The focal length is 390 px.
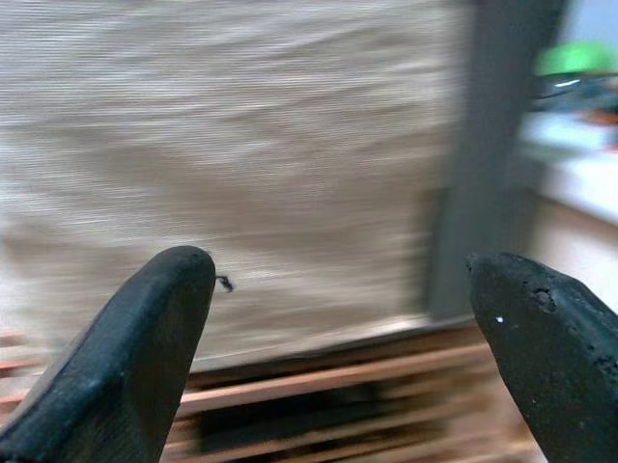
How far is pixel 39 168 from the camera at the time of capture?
0.254 meters

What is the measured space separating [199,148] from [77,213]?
9.6 centimetres

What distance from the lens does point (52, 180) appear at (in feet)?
0.847

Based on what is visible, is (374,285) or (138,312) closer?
(138,312)

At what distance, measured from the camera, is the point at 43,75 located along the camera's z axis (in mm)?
234

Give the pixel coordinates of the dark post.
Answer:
[502, 145]

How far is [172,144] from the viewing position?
261mm

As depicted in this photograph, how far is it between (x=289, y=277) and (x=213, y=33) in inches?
7.45

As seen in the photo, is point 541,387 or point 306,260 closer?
point 541,387

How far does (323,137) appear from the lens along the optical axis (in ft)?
0.916

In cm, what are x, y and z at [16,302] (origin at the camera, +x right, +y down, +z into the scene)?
(-21.7, 5.6, 29.2)

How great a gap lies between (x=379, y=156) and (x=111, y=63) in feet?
0.626

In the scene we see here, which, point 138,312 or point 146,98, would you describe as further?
point 146,98

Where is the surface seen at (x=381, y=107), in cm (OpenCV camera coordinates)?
(5.5, -8.7, 28.1)

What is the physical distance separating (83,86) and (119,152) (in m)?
0.044

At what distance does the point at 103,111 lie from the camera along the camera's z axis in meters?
0.246

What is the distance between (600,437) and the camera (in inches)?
2.40

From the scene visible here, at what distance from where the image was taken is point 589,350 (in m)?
0.062
